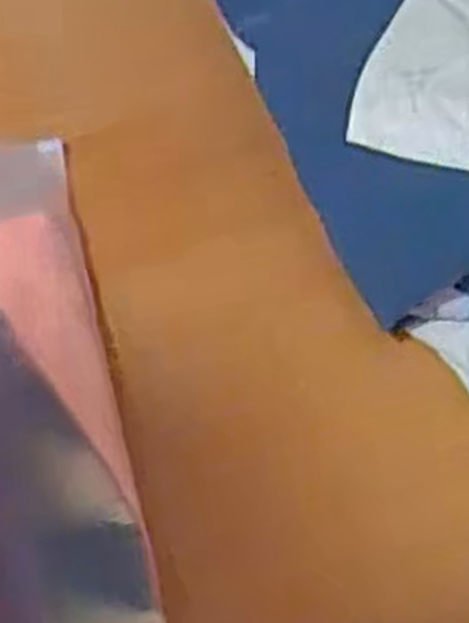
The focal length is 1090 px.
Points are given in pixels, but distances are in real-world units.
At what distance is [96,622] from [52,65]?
32.5 cm

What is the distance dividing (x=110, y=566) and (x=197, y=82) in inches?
10.85

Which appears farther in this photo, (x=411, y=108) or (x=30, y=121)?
(x=30, y=121)

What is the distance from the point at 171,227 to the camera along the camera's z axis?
576 mm

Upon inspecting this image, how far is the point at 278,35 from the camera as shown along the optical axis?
1.909 feet

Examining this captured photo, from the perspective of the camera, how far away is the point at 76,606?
1.502ft

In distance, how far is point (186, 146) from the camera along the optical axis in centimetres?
59.6

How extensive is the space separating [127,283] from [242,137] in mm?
102

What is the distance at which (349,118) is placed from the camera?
20.41 inches

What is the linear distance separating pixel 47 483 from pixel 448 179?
227mm

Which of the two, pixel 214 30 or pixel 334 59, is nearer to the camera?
pixel 334 59

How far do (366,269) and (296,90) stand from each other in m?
0.103

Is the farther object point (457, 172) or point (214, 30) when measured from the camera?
point (214, 30)

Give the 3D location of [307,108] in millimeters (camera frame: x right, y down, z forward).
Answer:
(37, -101, 543)

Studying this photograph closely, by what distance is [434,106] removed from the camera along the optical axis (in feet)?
1.684

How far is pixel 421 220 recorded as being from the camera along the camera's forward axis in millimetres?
509

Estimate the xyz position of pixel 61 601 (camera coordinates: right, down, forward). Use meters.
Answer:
(-0.071, 0.120, 0.458)

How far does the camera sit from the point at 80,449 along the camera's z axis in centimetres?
48.7

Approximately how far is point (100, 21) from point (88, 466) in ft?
0.922

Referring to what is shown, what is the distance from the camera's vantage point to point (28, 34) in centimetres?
64.4

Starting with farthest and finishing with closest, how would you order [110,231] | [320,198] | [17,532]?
[110,231] → [320,198] → [17,532]

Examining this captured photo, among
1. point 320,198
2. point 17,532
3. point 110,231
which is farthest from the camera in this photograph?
point 110,231

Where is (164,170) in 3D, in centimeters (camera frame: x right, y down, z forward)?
(-3.7, -7.6, 59.2)
